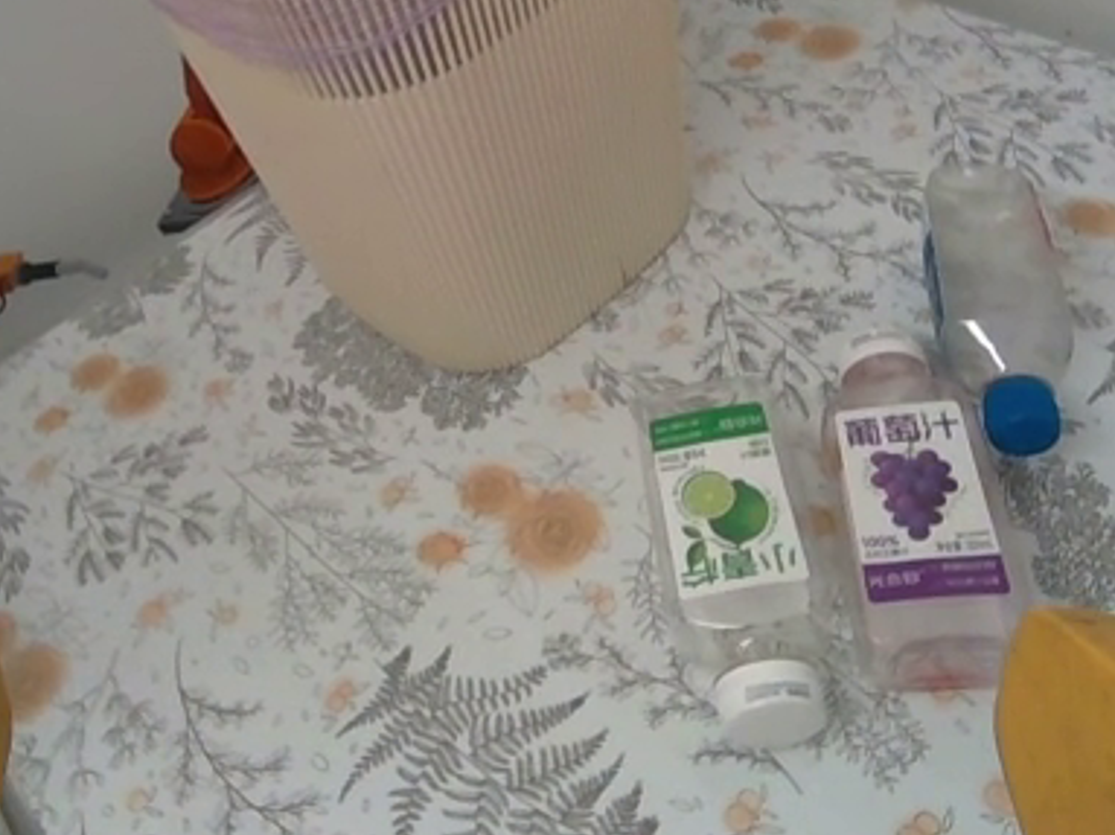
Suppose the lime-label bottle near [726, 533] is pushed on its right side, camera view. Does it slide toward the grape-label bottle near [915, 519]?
no
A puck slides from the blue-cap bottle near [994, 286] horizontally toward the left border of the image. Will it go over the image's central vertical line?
yes
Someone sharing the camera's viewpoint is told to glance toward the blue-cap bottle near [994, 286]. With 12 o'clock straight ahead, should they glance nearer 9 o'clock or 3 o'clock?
3 o'clock
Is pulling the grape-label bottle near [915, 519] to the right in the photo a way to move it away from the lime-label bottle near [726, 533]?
yes
